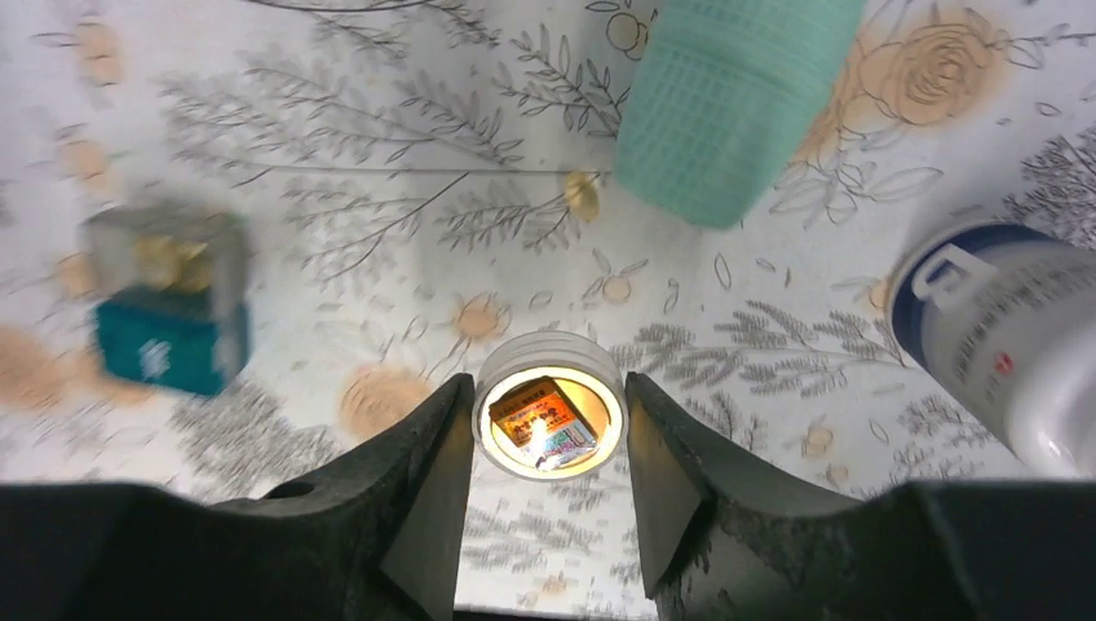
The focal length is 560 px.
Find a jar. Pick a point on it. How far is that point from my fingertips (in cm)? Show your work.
Where the fingertips would meet: pixel (550, 385), depth ~ 14.9 cm
Jar: pixel (561, 356), depth ~ 13.4 cm
Ahead = object depth - fingertip depth = 13.4 - 14.9 = -1.5 cm
Right of the fingertips ~ 0.3 cm
Down from the fingertips ~ -0.9 cm
Distance = sqrt(ahead**2 + right**2 + down**2) = sqrt((-1.5)**2 + 0.3**2 + (-0.9)**2) = 1.8 cm
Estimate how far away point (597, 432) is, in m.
0.139
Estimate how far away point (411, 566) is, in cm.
8.2
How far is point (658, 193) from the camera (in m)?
0.134
